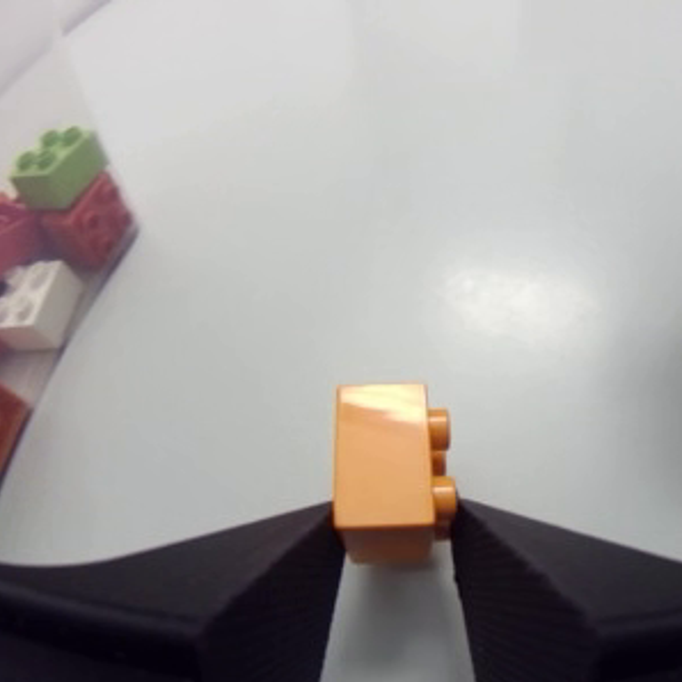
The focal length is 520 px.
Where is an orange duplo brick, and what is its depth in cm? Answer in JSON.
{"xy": [390, 468], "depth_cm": 9.7}
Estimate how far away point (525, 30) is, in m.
0.255
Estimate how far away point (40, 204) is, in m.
0.150
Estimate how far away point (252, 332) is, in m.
0.171
